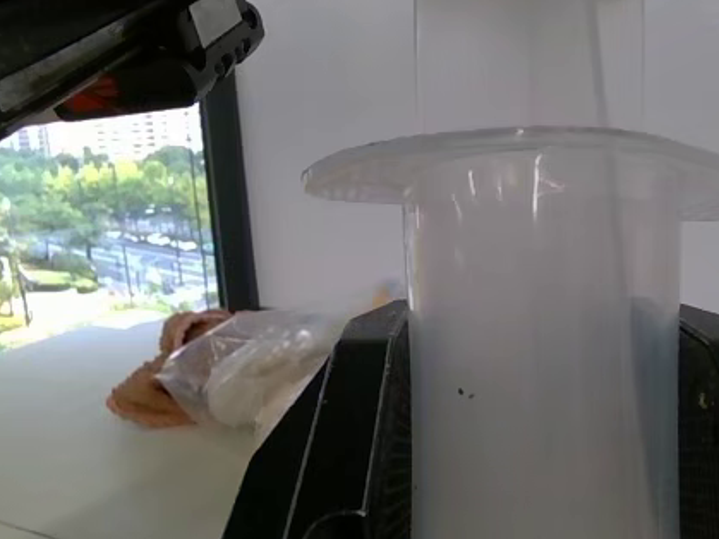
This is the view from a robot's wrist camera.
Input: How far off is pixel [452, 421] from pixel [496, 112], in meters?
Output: Approximately 0.04 m
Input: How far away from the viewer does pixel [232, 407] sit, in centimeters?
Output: Approximately 49 cm
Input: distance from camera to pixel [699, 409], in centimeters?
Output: Approximately 7 cm
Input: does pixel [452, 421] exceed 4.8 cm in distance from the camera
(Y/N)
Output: Y
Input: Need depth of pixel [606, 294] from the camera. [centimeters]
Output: Approximately 8 cm
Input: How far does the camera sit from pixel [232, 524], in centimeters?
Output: Approximately 6 cm
